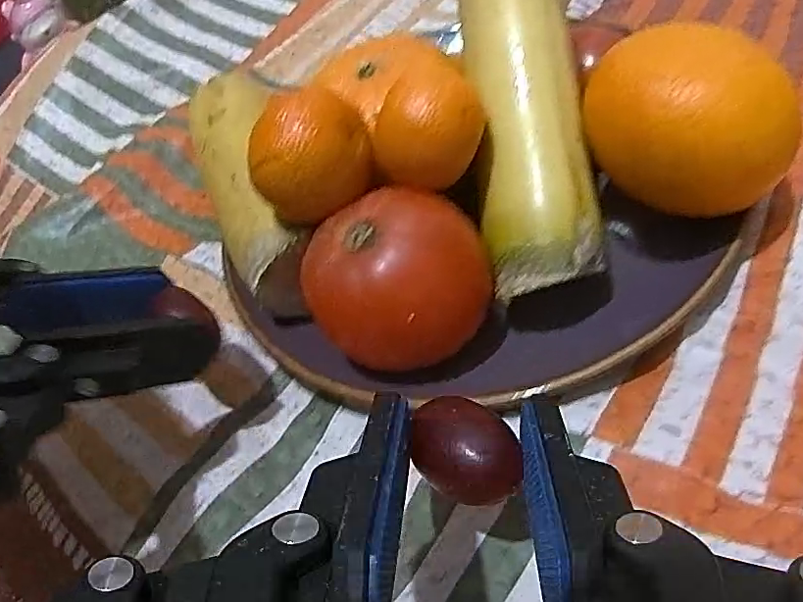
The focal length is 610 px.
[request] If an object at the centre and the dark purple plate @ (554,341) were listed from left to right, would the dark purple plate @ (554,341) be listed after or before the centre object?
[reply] After.
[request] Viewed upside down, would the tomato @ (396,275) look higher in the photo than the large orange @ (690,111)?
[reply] Yes.
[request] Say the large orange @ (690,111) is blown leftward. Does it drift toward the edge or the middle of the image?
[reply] The middle.
